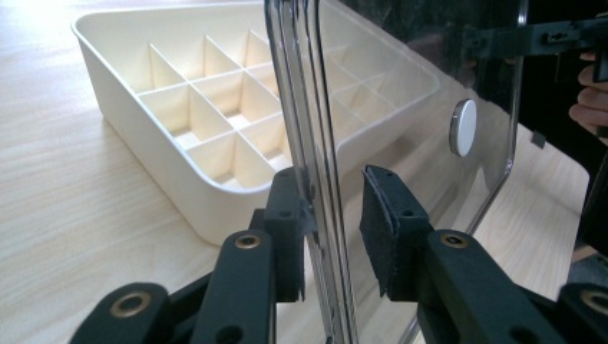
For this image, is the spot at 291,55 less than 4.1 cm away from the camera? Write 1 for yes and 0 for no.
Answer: 0
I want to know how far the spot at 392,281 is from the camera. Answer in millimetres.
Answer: 80 mm
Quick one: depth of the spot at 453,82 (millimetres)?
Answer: 229 mm
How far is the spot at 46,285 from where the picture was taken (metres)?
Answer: 0.177 m
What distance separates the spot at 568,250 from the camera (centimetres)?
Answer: 34.3 cm
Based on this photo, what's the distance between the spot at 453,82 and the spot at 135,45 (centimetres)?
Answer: 26.2 cm
